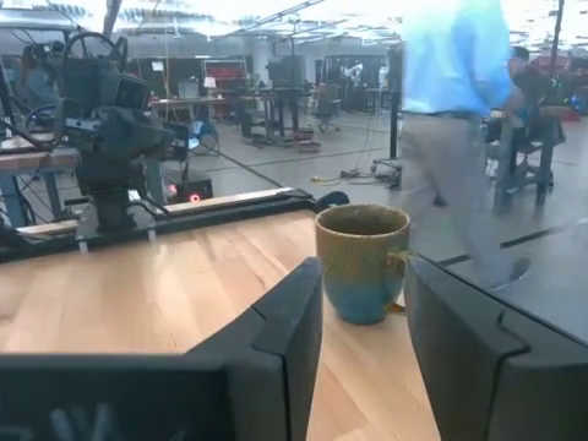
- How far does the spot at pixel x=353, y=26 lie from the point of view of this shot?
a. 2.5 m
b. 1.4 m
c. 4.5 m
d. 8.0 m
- c
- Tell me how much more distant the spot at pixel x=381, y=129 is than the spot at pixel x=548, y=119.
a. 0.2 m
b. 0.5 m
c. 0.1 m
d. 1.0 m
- d
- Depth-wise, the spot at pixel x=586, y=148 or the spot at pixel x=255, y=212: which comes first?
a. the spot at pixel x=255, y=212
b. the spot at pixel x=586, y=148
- a
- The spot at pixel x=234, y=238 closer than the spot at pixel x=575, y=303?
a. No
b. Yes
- b
